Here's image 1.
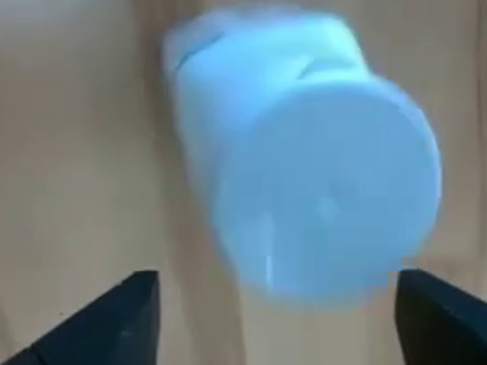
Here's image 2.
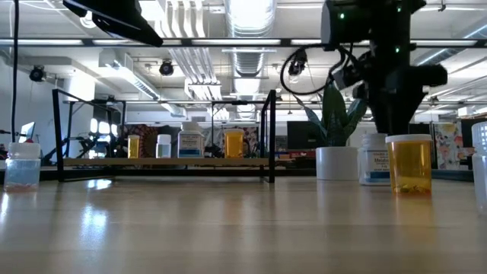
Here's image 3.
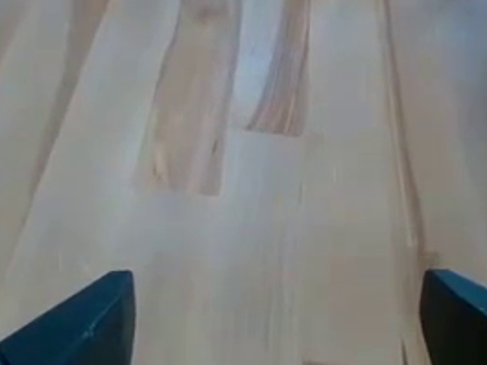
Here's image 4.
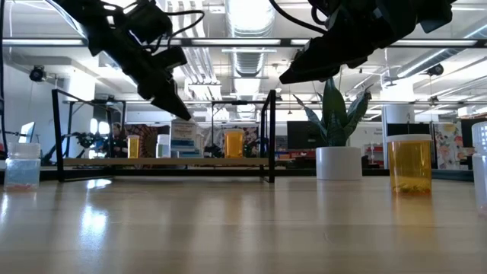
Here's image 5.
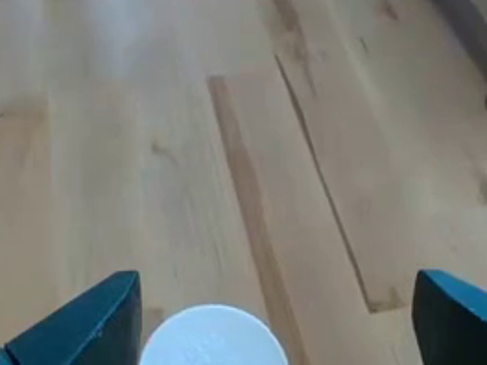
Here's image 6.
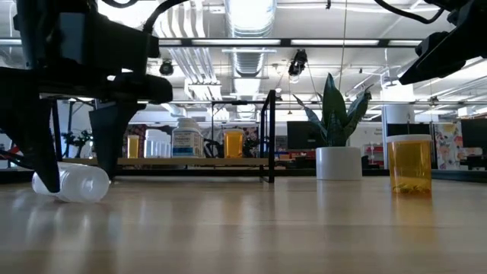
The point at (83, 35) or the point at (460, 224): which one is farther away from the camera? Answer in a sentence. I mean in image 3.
The point at (83, 35) is further.

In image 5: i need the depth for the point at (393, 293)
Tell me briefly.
0.263 m, roughly.

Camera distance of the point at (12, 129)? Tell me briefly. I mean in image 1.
About 0.155 m from the camera.

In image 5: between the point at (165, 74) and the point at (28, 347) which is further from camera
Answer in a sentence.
It's the point at (165, 74).

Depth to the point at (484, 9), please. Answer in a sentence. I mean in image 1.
It's roughly 0.170 m from the lens.

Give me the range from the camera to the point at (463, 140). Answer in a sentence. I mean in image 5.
The point at (463, 140) sits about 0.321 m away.

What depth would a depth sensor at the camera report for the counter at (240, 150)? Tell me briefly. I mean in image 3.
Roughly 0.320 m from the viewpoint.

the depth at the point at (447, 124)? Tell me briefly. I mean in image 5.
About 0.328 m.

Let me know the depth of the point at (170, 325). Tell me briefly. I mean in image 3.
About 0.251 m.

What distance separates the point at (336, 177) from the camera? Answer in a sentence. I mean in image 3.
I'd estimate 0.314 m.

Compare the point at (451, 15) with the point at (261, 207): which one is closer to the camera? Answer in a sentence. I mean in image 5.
The point at (261, 207) is closest.

